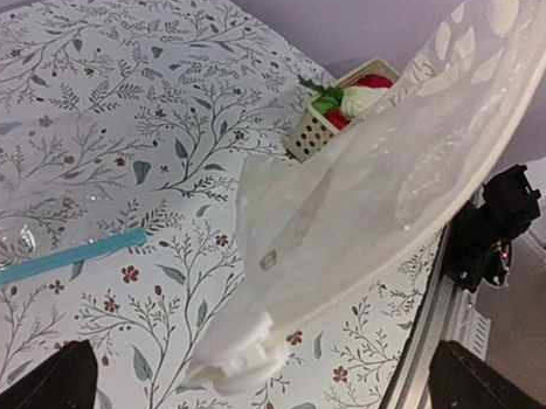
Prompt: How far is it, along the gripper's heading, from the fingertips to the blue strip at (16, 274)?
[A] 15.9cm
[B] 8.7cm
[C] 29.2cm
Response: A

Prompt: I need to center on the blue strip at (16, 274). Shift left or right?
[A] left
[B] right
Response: A

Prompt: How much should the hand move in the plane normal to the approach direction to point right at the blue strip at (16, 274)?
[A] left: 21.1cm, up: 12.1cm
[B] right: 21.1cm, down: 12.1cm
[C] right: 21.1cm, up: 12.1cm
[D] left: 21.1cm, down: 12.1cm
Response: D

